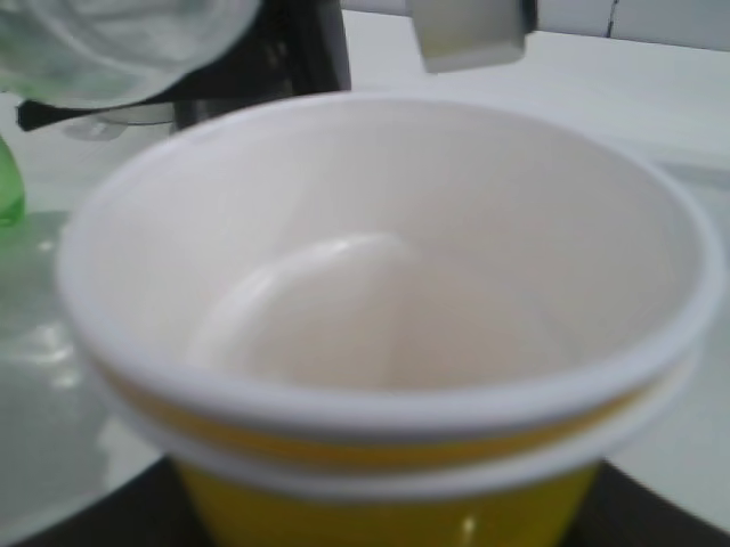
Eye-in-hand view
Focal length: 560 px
Input: Quick one: depth of point <505, 90>? Report lengths in centimetres.
Output: About 41.9 centimetres.
Input: Can you tell how far point <561, 18> is from the camera? Report lengths in centimetres.
Output: About 58.1 centimetres.
Input: How far does point <115, 457> lie from the point of view of this shot? Report lengths in centimetres.
Output: About 16.0 centimetres.
Input: checking depth order, point <17, 337> or point <606, 29> nearer the camera?
Output: Point <17, 337>.
Input: Could you tell me how far apart point <505, 90> and point <606, 29> really are? Report lengths in centimetres.
Output: About 22.4 centimetres.
Input: Let me check the distance from point <17, 337> to point <561, 18>. Report lengths in centimetres.
Output: About 56.9 centimetres.
Input: Tell me how far it is between point <712, 373> and point <692, 438>. Report lengths in centimetres.
Output: About 3.1 centimetres.
Input: From where this photo was taken, how far away is point <692, 438>? Report lengths in centimetres.
Output: About 16.9 centimetres.
